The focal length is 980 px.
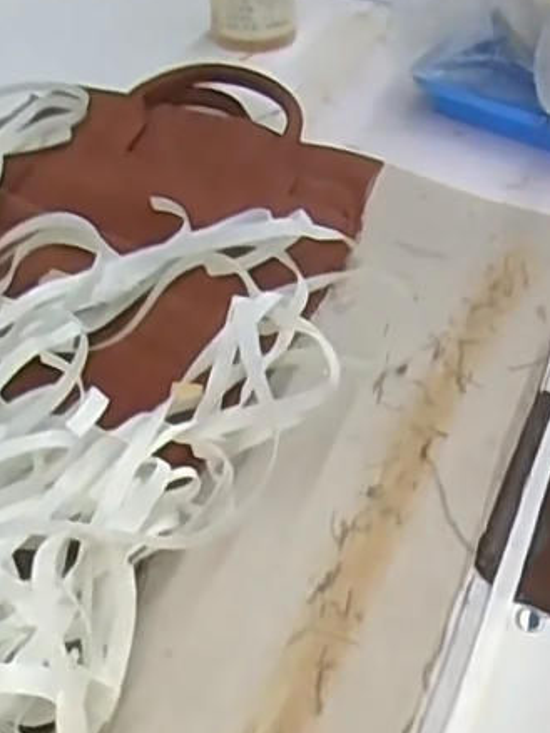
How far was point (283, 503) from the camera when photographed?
410mm

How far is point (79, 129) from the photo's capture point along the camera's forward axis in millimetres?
600

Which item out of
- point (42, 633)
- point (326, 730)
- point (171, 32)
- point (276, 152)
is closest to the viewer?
point (42, 633)

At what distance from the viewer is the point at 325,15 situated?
786 mm

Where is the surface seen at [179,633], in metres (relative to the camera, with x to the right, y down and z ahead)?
(-0.034, 0.097, 0.369)

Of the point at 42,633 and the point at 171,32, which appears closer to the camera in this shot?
the point at 42,633

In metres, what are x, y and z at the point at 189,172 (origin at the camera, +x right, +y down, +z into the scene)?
(-0.052, -0.118, 0.590)

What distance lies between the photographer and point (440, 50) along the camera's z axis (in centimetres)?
62.9

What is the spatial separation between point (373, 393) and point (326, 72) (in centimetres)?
34.6

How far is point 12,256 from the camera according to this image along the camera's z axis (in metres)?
0.49

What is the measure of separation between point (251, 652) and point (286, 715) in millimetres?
27

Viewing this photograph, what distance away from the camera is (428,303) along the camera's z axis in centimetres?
51.3

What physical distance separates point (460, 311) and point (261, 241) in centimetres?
11.6

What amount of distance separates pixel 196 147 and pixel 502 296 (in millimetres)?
219

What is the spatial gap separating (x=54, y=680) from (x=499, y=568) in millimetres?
171

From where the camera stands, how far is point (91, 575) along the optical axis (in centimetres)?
34.7

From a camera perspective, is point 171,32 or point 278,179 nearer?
point 278,179

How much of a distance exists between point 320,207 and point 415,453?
18.9 centimetres

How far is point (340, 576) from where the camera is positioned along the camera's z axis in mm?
386

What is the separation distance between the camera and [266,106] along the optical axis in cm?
64.9

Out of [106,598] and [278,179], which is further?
[278,179]

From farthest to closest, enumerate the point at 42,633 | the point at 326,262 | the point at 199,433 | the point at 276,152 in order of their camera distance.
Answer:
the point at 276,152
the point at 326,262
the point at 199,433
the point at 42,633

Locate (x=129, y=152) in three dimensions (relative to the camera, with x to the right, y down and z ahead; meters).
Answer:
(-0.089, -0.131, 0.595)
